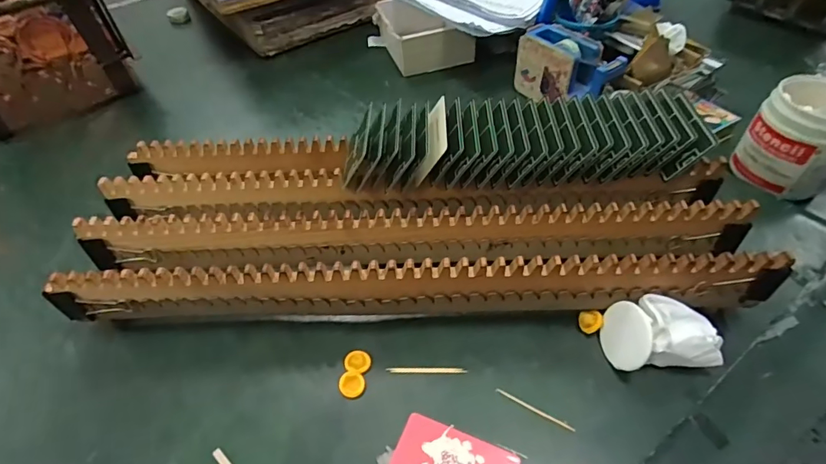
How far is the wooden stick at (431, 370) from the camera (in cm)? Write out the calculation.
Endpoints: (385, 370), (467, 370)
Real span ~ 6.7 cm
Apparent span = 467 - 385 = 82 px
Focal length ~ 460 px
Depth = focal length * real span / apparent span = 460 * 6.7 / 82 = 37.6 cm
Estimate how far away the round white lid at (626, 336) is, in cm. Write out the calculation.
Endpoints: (625, 300), (625, 371)
Real span ~ 5.6 cm
Apparent span = 371 - 300 = 71 px
Depth = focal length * real span / apparent span = 460 * 5.6 / 71 = 36.3 cm
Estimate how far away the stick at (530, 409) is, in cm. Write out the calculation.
Endpoints: (495, 389), (575, 431)
Real span ~ 7.0 cm
Apparent span = sqrt((575 - 495)**2 + (431 - 389)**2) = 90 px
Depth = focal length * real span / apparent span = 460 * 7.0 / 90 = 35.8 cm
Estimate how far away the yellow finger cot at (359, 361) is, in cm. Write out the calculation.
Endpoints: (343, 361), (372, 361)
Real span ~ 2.4 cm
Apparent span = 372 - 343 = 29 px
Depth = focal length * real span / apparent span = 460 * 2.4 / 29 = 38.1 cm
